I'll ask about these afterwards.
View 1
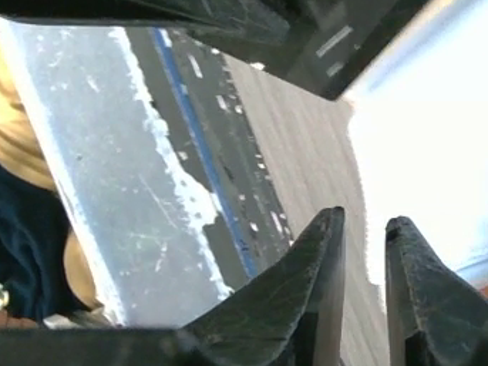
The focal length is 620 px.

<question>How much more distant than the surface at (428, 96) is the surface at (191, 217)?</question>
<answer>around 25.4 centimetres</answer>
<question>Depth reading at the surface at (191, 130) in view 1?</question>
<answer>around 35.6 centimetres</answer>
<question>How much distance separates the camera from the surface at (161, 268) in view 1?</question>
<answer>around 51.8 centimetres</answer>
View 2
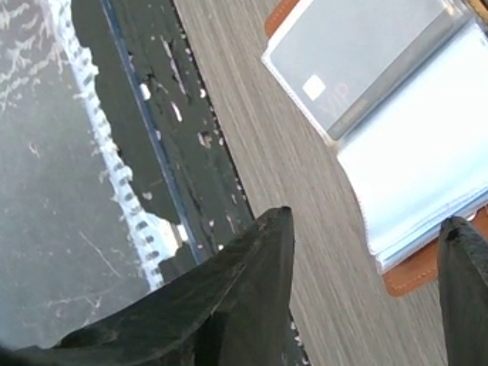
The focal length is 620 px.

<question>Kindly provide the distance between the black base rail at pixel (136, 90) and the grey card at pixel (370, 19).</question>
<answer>around 20.6 centimetres</answer>
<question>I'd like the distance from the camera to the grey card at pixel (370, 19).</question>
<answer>around 25.5 centimetres</answer>
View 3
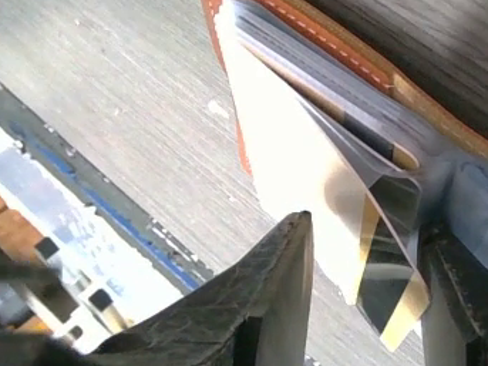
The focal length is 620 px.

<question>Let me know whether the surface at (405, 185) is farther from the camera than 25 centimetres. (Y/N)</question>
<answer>N</answer>
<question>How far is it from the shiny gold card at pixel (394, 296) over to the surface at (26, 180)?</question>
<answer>around 61.6 centimetres</answer>
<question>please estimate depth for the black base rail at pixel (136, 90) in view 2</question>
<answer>around 42.1 centimetres</answer>
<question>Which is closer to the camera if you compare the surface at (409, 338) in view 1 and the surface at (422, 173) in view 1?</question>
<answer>the surface at (409, 338) in view 1</answer>
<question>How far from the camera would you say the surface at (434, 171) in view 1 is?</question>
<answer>around 14.9 centimetres</answer>
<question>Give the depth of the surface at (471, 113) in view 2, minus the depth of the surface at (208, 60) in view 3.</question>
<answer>3.0 centimetres</answer>
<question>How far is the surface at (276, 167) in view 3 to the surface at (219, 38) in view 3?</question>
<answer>around 3.6 centimetres</answer>
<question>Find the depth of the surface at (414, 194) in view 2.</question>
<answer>around 24.8 centimetres</answer>
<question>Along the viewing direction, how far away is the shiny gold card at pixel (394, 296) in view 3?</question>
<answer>around 14.7 centimetres</answer>
